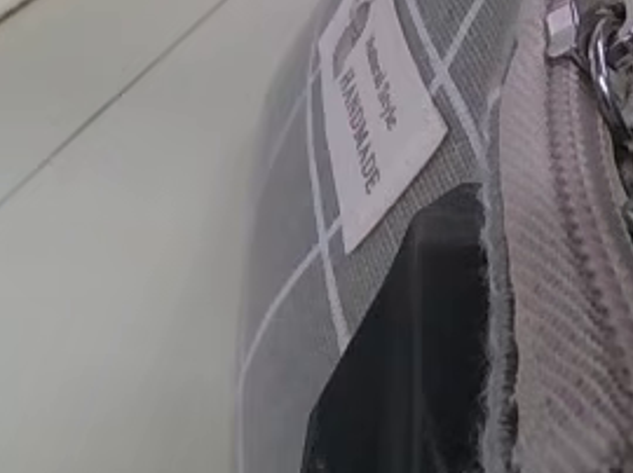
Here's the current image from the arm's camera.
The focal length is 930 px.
I want to know how far the white label at (x=376, y=97) is from the camera. No need to be exact. Answer: 13 cm
Is the spot at (x=486, y=394) further away from the camera than the spot at (x=427, y=45)? Write 1 for yes and 0 for no. Answer: 0
Checking: how far is the spot at (x=331, y=87) from my camera right now? No need to be exact. Answer: 15 cm
